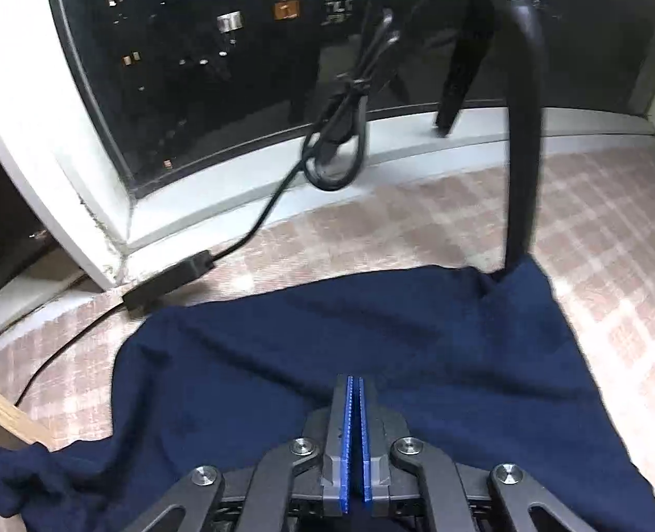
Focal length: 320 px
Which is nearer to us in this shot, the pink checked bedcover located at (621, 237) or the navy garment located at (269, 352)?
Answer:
The navy garment.
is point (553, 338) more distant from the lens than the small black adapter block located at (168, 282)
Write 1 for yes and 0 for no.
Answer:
0
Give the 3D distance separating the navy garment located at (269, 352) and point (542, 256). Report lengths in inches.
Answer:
7.7 inches.
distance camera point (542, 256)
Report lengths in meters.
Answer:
0.195 meters.
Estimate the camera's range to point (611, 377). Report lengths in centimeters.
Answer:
13.5 centimeters.
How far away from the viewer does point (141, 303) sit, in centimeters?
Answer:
18.8 centimeters.
